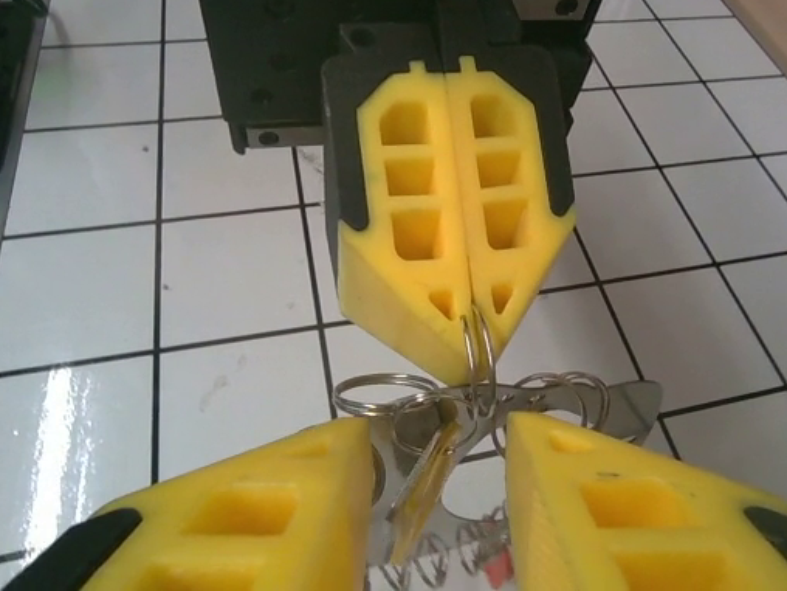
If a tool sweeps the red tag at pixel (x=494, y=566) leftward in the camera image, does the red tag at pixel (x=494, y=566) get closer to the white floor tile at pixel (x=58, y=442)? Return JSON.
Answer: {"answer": "yes"}
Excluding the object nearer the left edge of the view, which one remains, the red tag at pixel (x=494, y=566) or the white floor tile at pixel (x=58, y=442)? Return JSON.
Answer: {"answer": "the red tag"}
